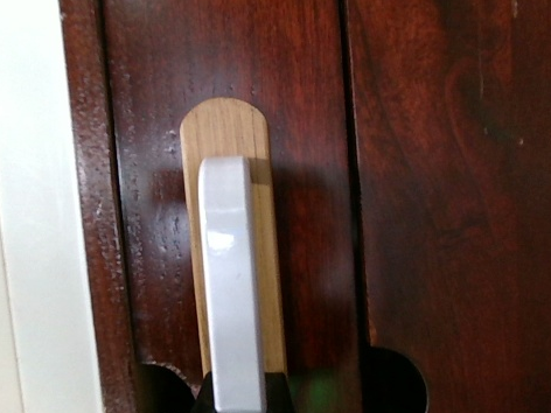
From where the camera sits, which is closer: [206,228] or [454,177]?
[206,228]

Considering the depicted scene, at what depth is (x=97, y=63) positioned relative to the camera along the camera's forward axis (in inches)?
5.91

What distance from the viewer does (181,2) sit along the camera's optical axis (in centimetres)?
15.0

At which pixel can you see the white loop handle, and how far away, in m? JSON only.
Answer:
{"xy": [229, 292], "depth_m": 0.123}

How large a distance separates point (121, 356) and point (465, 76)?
151 millimetres

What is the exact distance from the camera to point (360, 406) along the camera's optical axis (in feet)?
0.516

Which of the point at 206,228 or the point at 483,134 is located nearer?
the point at 206,228

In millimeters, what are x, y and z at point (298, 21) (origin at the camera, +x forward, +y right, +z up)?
(150, 7, 60)

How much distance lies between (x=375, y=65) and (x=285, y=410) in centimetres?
11.2

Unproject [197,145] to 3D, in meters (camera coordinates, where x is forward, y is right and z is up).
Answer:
(0.148, -0.025, 0.020)

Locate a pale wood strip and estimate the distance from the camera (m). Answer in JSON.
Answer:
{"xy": [231, 131], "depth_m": 0.149}

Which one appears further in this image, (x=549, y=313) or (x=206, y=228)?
(x=549, y=313)

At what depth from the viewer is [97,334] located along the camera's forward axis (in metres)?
0.155

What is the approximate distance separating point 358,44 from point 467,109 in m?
0.042

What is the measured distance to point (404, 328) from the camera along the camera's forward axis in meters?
0.156

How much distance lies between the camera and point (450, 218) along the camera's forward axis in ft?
0.506

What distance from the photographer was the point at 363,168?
0.153 metres

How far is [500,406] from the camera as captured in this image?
0.521 feet

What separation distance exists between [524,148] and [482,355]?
0.240 feet
